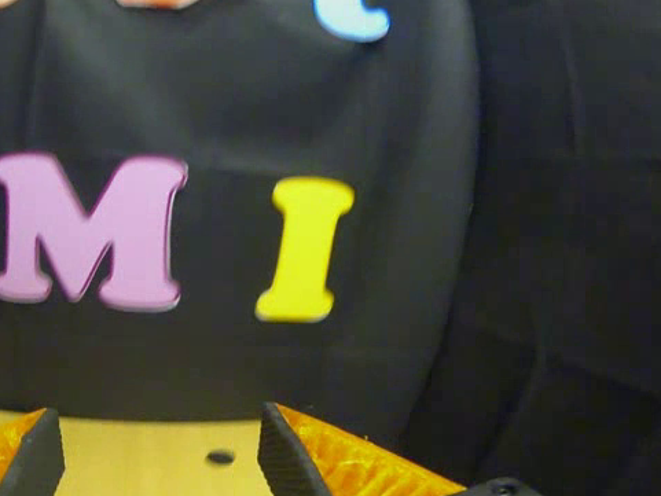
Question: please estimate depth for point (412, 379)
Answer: Maybe 32.5 in.

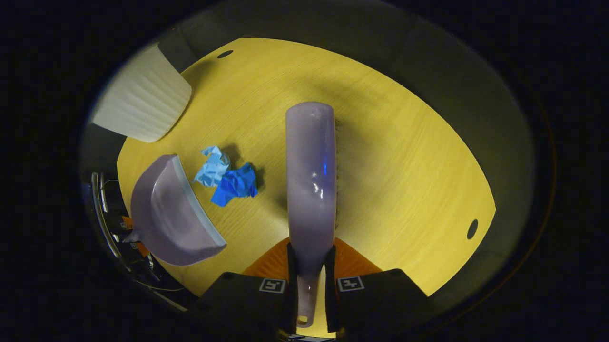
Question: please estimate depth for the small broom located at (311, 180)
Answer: Maybe 3.9 in.

